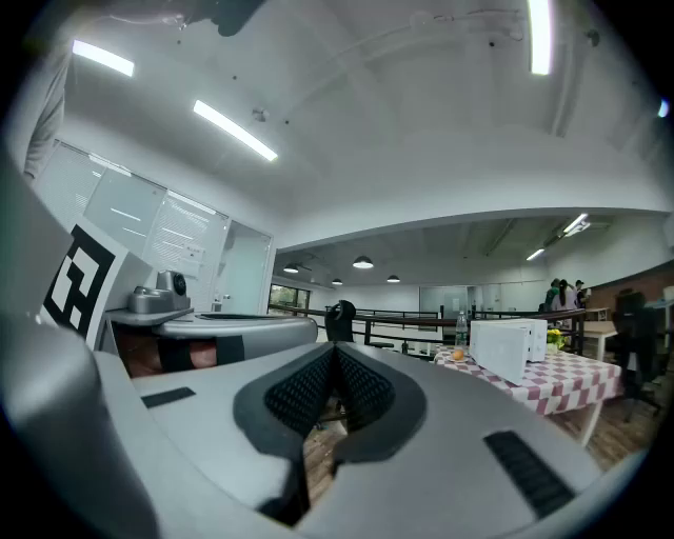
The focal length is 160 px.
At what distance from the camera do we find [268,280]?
9.868 ft

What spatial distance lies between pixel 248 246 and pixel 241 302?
1.095m

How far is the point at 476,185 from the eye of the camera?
4.778 feet

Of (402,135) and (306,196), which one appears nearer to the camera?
(402,135)

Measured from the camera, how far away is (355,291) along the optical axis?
272.67 inches

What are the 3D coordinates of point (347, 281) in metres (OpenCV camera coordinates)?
(0.392, 0.566, 6.776)

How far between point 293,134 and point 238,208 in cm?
165.1

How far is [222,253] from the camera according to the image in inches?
98.14

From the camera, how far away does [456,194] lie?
1590 mm

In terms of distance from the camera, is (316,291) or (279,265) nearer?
(279,265)

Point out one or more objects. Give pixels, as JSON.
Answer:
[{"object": "microwave", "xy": [509, 346]}]

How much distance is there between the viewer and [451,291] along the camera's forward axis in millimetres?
5807

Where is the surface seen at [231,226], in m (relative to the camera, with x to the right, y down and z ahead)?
(-1.954, -0.764, 2.549)

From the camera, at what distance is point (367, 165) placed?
246.0 cm

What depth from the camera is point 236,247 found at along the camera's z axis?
272.9cm

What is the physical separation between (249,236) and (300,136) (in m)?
2.086

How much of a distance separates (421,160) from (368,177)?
890mm

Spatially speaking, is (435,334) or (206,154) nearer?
(206,154)
